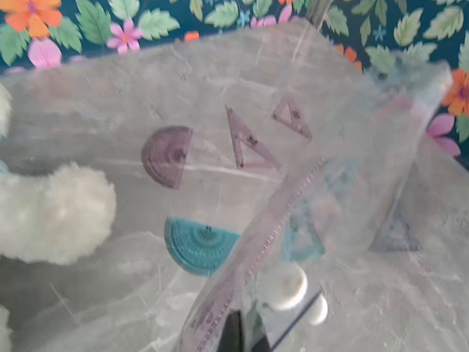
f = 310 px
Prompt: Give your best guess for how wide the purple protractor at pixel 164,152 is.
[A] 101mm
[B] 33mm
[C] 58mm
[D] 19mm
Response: [C] 58mm

